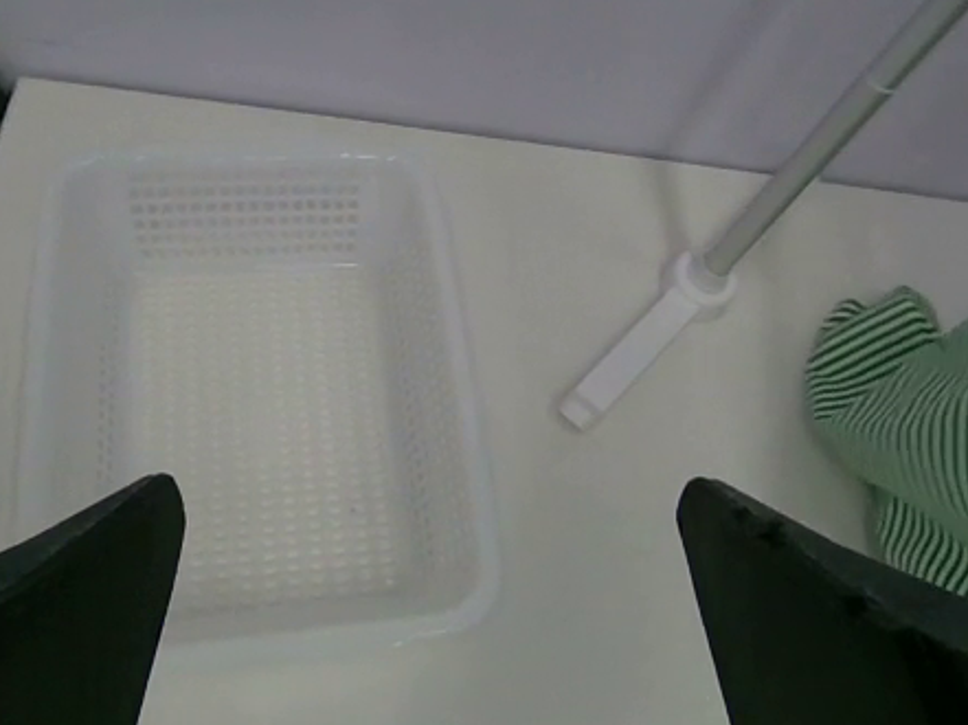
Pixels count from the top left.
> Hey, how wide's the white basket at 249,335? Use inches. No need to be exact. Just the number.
10
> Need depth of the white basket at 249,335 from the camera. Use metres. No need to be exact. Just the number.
0.65
